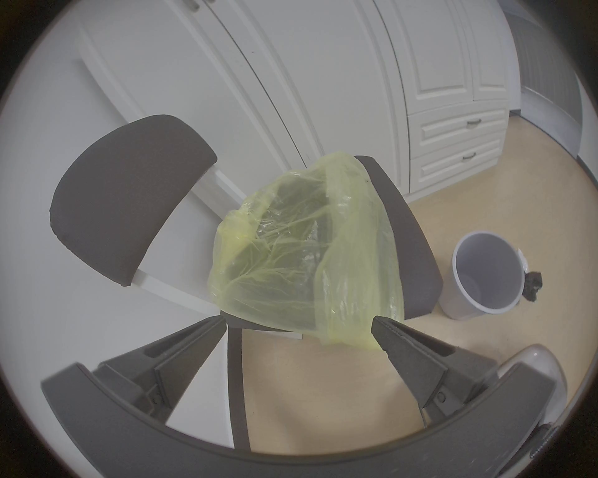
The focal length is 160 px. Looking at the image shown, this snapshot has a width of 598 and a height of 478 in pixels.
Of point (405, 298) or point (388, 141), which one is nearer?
point (405, 298)

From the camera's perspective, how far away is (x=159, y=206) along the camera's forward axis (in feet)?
0.740

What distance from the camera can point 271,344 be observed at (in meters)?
0.628

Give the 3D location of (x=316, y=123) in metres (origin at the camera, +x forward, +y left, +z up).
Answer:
(0.416, -0.053, 0.345)

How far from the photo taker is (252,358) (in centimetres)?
61.8

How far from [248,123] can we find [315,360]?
2.703 feet

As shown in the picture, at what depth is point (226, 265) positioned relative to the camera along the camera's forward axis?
0.221 m

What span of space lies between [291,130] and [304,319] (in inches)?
19.23

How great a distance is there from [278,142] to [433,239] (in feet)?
2.332

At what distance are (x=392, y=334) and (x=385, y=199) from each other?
240 millimetres

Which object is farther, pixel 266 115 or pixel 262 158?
pixel 262 158

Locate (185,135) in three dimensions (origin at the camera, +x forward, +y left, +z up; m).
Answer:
(0.294, 0.271, 0.250)

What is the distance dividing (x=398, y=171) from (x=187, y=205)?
3.267ft

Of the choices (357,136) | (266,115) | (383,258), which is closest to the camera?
(383,258)

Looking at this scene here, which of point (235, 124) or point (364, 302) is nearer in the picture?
point (364, 302)

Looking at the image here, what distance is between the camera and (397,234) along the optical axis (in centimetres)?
20.8

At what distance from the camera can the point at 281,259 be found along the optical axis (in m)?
0.245

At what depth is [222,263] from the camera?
0.219 meters

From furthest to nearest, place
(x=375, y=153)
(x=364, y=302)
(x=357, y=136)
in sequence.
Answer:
(x=375, y=153), (x=357, y=136), (x=364, y=302)

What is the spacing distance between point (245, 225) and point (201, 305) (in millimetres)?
174

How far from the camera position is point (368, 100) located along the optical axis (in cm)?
36.5

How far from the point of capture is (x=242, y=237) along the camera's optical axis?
0.896 ft

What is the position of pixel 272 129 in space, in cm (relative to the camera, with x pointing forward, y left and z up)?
(41.4, 7.7, 32.4)
